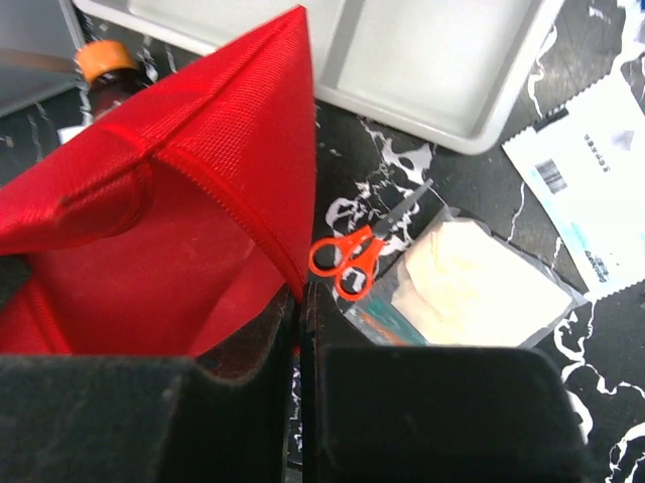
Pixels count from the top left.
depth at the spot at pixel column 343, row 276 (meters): 0.253
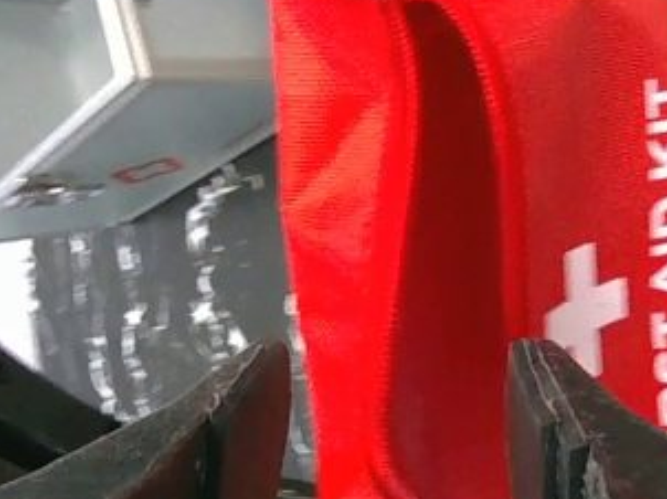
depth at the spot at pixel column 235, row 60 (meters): 0.350
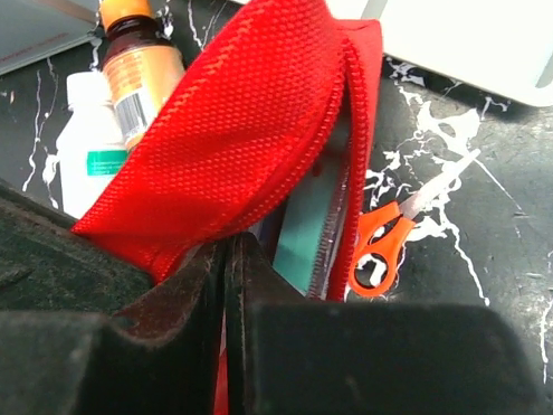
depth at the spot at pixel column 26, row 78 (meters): 0.300
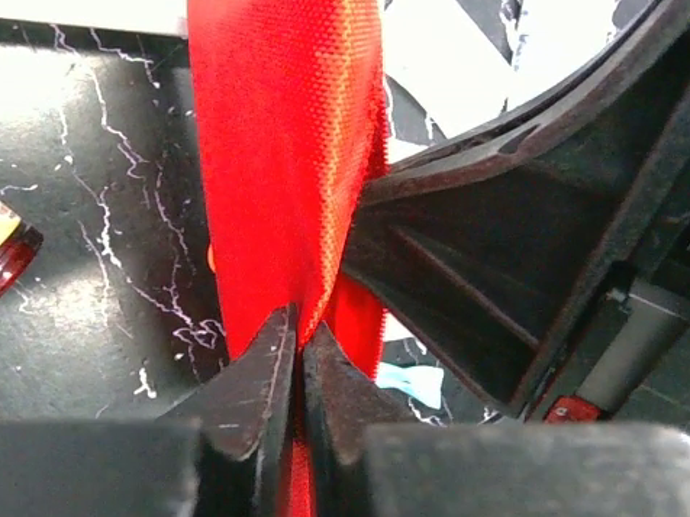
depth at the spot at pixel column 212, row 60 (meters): 0.155
